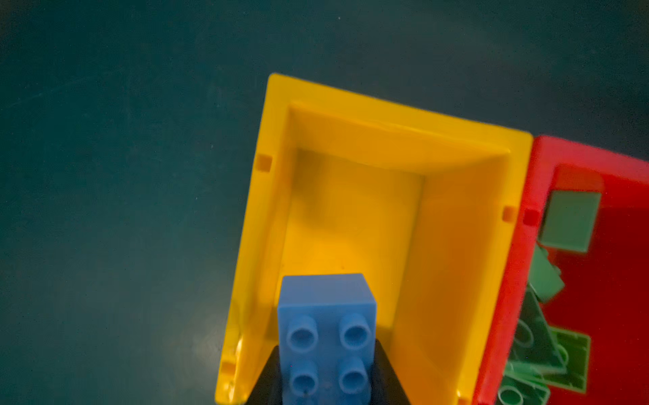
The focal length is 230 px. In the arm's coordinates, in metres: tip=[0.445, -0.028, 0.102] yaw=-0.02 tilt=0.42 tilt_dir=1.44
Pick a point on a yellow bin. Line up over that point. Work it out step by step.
Yellow bin: pixel (386, 187)
Where the gripper would land: (319, 344)
Offset right in the picture: about 0.059 m
Offset up in the picture: about 0.065 m
Picture right, in the arm's axes = (cos(yaw), sin(yaw)) = (cos(-0.02), sin(-0.02)) = (1.000, -0.020)
Picture up, in the arm's axes = (-sin(yaw), cos(yaw)) = (0.020, 1.000)
Move = offset right * picture right + offset up * picture up = 0.059 * (1.000, -0.020) + 0.065 * (0.020, 1.000) = (0.060, 0.064) m
New position = tip + move = (0.445, -0.028) + (0.060, 0.064) = (0.505, 0.036) m
Distance to move = sqrt(0.060^2 + 0.064^2) = 0.088 m
Lined up before moving (within 0.02 m)? 0.088 >= 0.02, so no
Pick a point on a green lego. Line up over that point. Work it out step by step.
Green lego: pixel (519, 391)
Where the gripper would land: (319, 344)
Offset right in the picture: about 0.130 m
Offset up in the picture: about -0.059 m
Picture right, in the arm's axes = (cos(yaw), sin(yaw)) = (cos(-0.02), sin(-0.02)) = (1.000, -0.020)
Picture up, in the arm's axes = (-sin(yaw), cos(yaw)) = (0.020, 1.000)
Move = offset right * picture right + offset up * picture up = 0.130 * (1.000, -0.020) + (-0.059) * (0.020, 1.000) = (0.129, -0.062) m
New position = tip + move = (0.445, -0.028) + (0.129, -0.062) = (0.574, -0.090) m
Distance to move = sqrt(0.129^2 + (-0.062)^2) = 0.143 m
Lined up before moving (within 0.02 m)? 0.143 >= 0.02, so no
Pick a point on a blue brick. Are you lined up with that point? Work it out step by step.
Blue brick: pixel (328, 305)
Where the gripper would land: (319, 344)
Offset right in the picture: about 0.002 m
Offset up in the picture: about 0.024 m
Picture right, in the arm's axes = (cos(yaw), sin(yaw)) = (cos(-0.02), sin(-0.02)) = (1.000, -0.020)
Picture up, in the arm's axes = (-sin(yaw), cos(yaw)) = (0.020, 1.000)
Move = offset right * picture right + offset up * picture up = 0.002 * (1.000, -0.020) + 0.024 * (0.020, 1.000) = (0.002, 0.024) m
New position = tip + move = (0.445, -0.028) + (0.002, 0.024) = (0.447, -0.004) m
Distance to move = sqrt(0.002^2 + 0.024^2) = 0.024 m
Lined up (within 0.02 m)? 0.024 >= 0.02, so no
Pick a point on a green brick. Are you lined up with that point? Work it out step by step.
Green brick: pixel (571, 211)
Where the gripper would land: (319, 344)
Offset right in the picture: about 0.153 m
Offset up in the picture: about 0.049 m
Picture right, in the arm's axes = (cos(yaw), sin(yaw)) = (cos(-0.02), sin(-0.02)) = (1.000, -0.020)
Picture up, in the arm's axes = (-sin(yaw), cos(yaw)) = (0.020, 1.000)
Move = offset right * picture right + offset up * picture up = 0.153 * (1.000, -0.020) + 0.049 * (0.020, 1.000) = (0.154, 0.046) m
New position = tip + move = (0.445, -0.028) + (0.154, 0.046) = (0.599, 0.018) m
Distance to move = sqrt(0.154^2 + 0.046^2) = 0.161 m
Lined up (within 0.02 m)? 0.161 >= 0.02, so no
